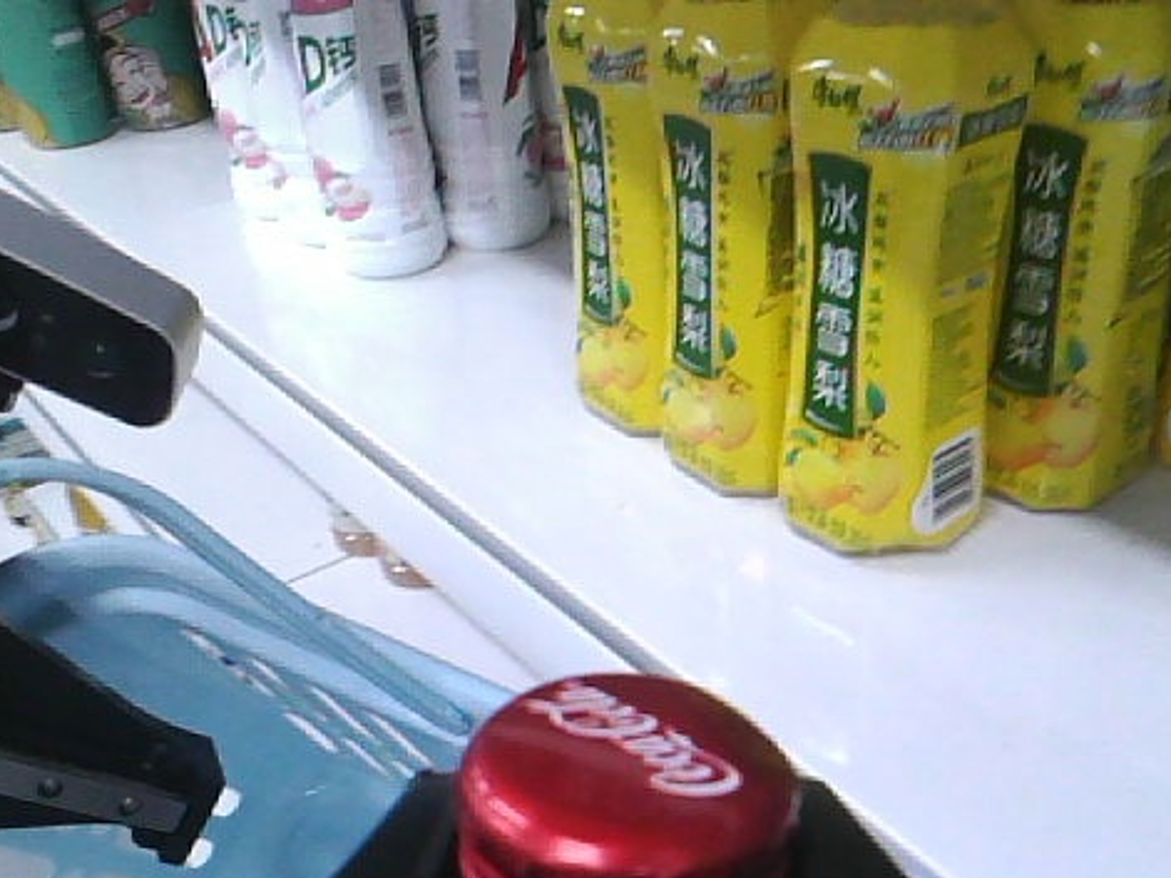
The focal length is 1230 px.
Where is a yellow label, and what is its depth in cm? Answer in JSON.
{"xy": [908, 110], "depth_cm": 32.7}
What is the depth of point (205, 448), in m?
0.626
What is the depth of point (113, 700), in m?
0.251
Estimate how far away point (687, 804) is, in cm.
9.2
